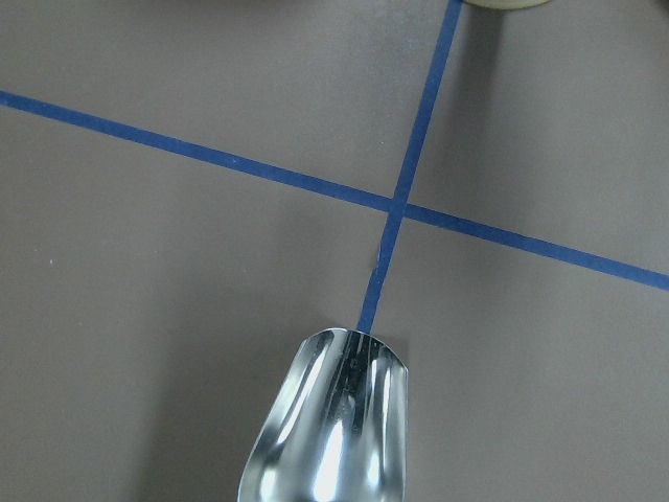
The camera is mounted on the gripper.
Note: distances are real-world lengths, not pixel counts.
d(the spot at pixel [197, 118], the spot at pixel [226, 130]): 2.2 centimetres
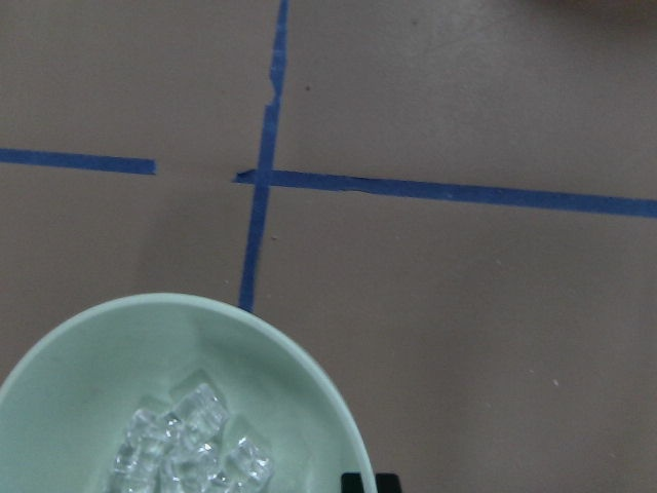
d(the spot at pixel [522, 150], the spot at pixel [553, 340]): 10.8 centimetres
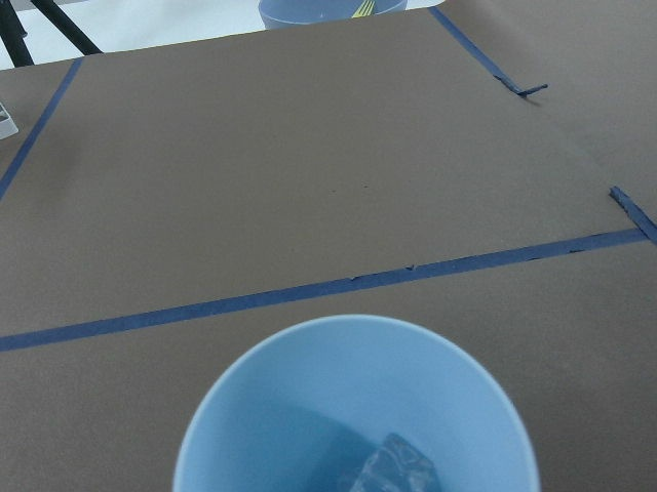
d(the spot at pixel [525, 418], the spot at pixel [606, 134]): 23.4 centimetres
